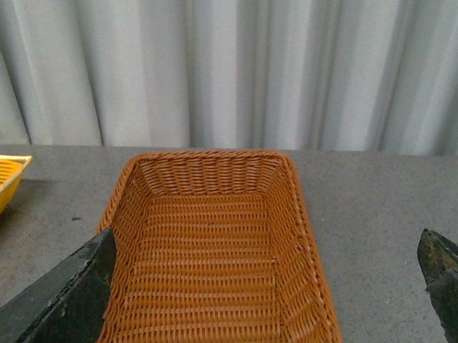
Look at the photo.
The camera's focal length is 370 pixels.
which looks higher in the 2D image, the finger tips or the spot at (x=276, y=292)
the finger tips
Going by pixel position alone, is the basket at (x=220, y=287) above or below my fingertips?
below
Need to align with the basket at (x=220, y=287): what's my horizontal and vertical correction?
left by 1.9 centimeters / down by 26.4 centimeters
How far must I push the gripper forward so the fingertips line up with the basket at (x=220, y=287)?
about 20.6 centimeters
